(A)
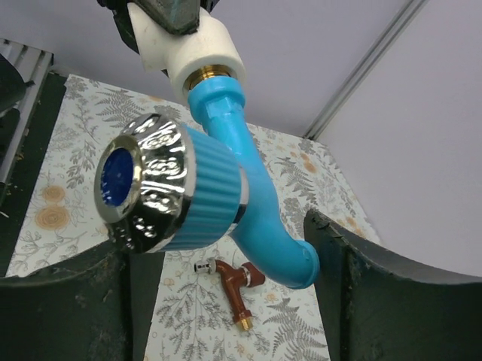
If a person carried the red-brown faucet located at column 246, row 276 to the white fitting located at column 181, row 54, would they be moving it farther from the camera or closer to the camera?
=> closer
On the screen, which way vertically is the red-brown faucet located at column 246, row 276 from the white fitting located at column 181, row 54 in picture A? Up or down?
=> down
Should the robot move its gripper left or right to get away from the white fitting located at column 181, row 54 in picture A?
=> right
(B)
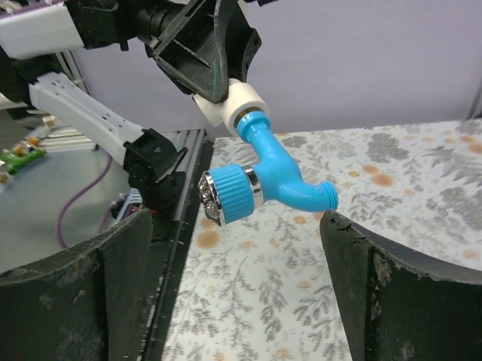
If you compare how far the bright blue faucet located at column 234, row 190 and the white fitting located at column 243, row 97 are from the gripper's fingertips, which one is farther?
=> the white fitting
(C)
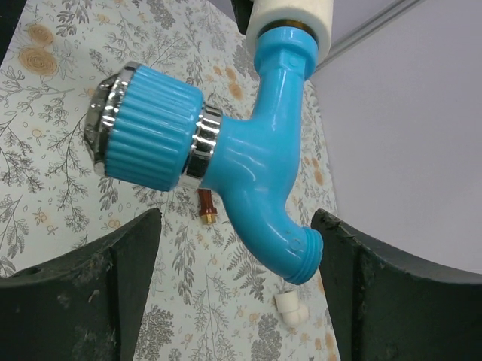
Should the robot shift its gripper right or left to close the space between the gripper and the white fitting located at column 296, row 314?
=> right
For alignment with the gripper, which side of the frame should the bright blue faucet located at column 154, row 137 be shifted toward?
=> right
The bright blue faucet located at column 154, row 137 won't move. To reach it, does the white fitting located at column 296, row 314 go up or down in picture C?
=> up
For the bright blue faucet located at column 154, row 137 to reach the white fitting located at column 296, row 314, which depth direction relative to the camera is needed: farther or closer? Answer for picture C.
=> farther
